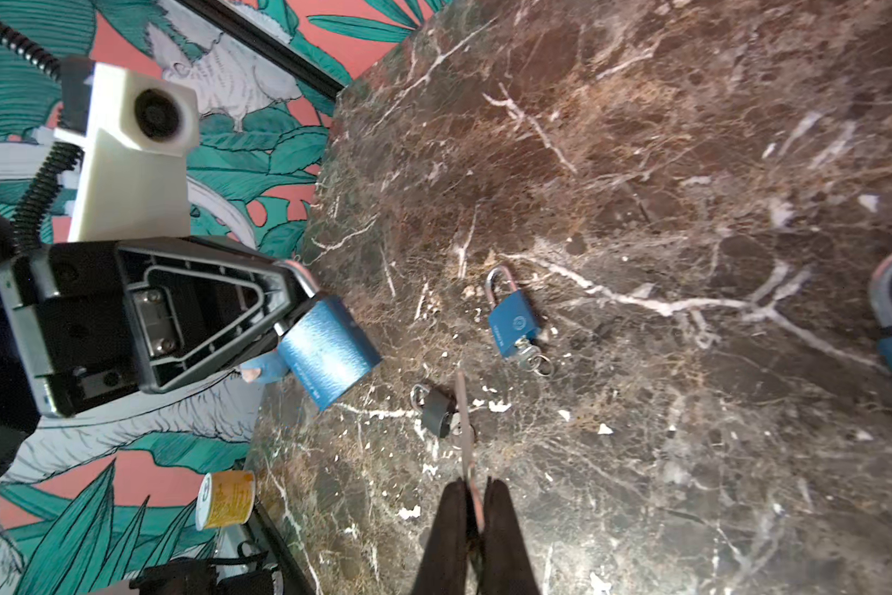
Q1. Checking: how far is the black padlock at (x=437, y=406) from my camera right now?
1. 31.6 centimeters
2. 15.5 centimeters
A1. 1

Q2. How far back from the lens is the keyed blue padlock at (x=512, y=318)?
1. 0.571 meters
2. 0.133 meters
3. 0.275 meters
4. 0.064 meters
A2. 3

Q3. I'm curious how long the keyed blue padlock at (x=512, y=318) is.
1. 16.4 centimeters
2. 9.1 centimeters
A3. 2

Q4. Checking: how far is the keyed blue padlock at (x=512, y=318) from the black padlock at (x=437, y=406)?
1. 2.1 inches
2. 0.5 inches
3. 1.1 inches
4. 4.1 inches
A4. 4

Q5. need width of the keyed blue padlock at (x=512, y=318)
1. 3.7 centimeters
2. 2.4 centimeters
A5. 1

